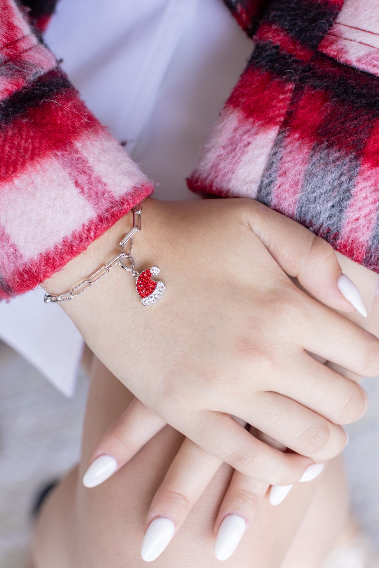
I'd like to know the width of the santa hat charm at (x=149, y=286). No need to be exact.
approximately 1 centimetre
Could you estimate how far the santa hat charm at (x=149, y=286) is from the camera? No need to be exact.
approximately 23 centimetres
